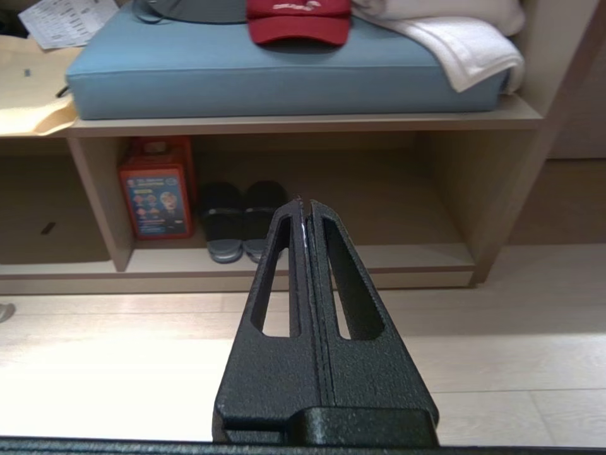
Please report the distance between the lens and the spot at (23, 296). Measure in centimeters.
90.7 cm
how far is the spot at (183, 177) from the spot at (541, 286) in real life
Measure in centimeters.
86.7 cm
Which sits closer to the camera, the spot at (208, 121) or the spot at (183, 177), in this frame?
The spot at (208, 121)
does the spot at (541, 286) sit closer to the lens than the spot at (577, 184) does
Yes
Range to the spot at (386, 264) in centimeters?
94.4 cm
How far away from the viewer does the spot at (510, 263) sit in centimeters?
106.3 cm
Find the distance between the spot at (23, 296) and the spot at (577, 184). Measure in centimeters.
156.0 cm
